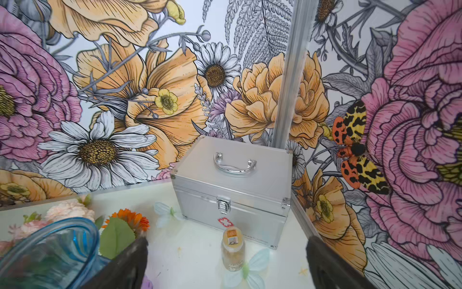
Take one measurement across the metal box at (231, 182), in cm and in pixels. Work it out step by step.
Actual span ≈ 24.5 cm
Opposite edges: (176, 165), (290, 202)
Span in the image = √((290 - 176)² + (202 - 165)²) = 120 px
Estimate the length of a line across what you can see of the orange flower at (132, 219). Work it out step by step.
Actual span ≈ 8.1 cm
Opposite edges: (120, 209), (146, 231)
Span in the image = √((146 - 120)² + (231 - 209)²) = 34 px
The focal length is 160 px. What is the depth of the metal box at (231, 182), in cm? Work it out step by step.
Depth = focal length · actual span / span in the image = 160 · 24.5 / 120 = 32.7 cm
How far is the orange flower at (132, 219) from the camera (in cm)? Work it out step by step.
Depth = focal length · actual span / span in the image = 160 · 8.1 / 34 = 38.1 cm
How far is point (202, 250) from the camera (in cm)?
38.2
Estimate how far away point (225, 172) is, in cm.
34.8
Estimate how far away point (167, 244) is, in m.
0.392
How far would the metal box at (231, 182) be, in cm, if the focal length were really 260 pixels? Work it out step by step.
Depth = focal length · actual span / span in the image = 260 · 24.5 / 120 = 53.1 cm
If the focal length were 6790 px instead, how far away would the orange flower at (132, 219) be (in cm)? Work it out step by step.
Depth = focal length · actual span / span in the image = 6790 · 8.1 / 34 = 1617.6 cm
